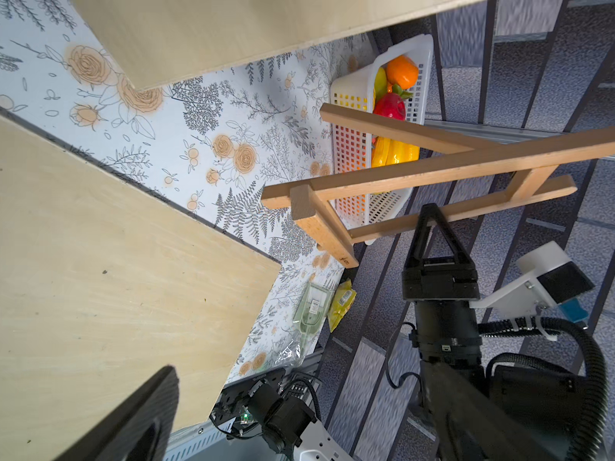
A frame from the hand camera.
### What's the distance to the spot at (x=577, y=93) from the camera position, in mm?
Approximately 529mm.

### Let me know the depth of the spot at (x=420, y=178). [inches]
About 7.7in from the camera.

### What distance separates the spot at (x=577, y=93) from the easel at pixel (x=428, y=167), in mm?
602mm or so.

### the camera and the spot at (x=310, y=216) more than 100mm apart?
yes

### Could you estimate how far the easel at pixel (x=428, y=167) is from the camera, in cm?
Looks like 19.2cm.

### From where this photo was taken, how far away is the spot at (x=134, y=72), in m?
0.195m or so.

